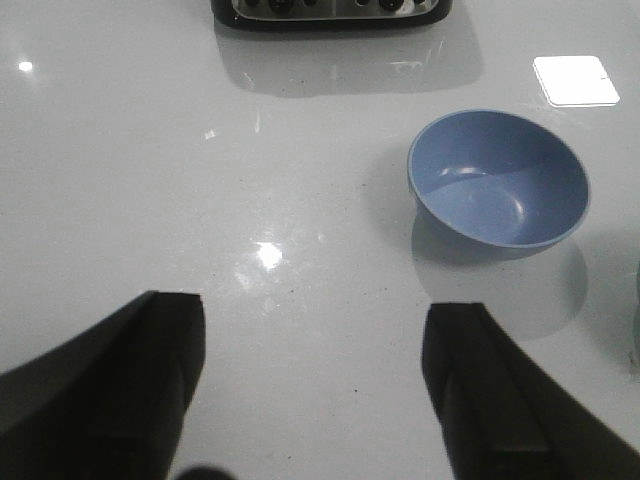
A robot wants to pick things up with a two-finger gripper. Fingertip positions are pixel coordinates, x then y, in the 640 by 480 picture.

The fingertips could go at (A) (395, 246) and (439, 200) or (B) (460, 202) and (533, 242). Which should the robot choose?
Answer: A

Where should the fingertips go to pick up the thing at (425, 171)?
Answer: [[513, 206], [594, 248]]

